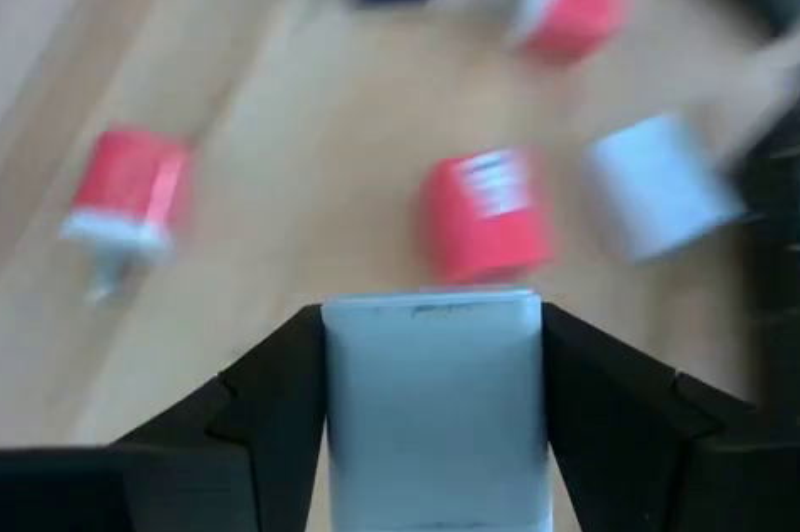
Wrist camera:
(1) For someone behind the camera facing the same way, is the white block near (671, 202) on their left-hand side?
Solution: no
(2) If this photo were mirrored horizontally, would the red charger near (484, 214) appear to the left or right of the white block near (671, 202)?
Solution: right
